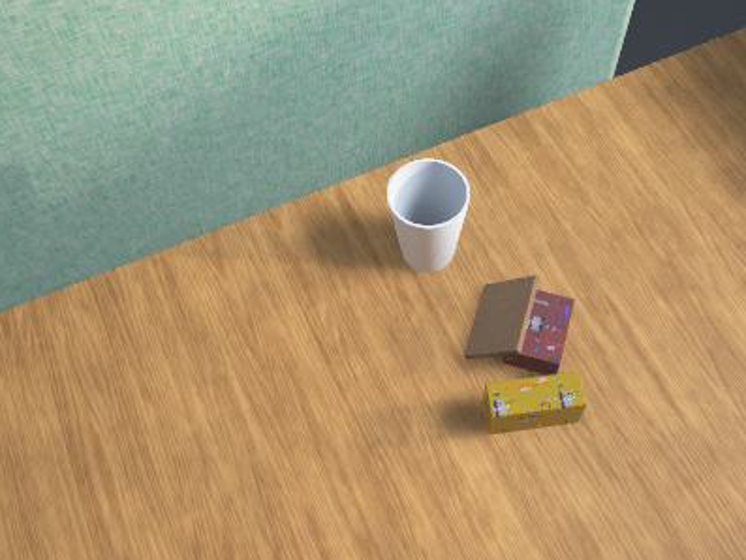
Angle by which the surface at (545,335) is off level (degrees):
0
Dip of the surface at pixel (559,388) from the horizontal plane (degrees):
0
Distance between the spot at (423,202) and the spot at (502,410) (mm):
254
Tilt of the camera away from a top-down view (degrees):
28
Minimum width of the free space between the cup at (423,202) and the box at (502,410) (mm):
155
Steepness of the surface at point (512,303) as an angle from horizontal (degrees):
43
